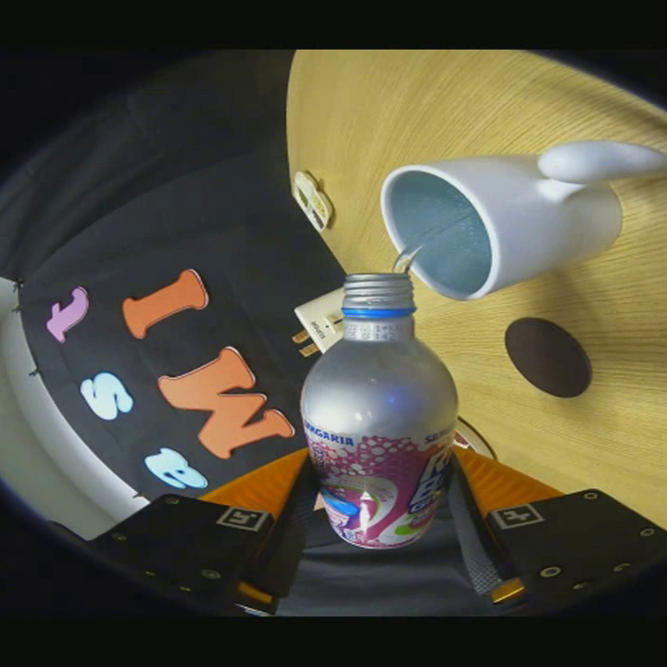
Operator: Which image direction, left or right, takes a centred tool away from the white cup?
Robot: left
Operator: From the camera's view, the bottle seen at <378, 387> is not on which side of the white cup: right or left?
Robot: right
